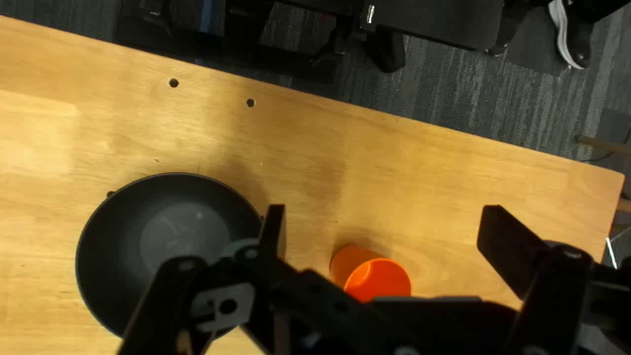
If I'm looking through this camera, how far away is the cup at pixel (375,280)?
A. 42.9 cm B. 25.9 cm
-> A
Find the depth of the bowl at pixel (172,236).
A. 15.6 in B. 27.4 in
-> A
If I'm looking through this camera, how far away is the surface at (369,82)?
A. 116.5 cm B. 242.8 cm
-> A
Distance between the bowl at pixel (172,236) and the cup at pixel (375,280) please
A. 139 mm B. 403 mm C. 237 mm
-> C
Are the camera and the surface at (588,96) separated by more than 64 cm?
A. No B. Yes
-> B
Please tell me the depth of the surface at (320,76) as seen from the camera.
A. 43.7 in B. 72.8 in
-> A
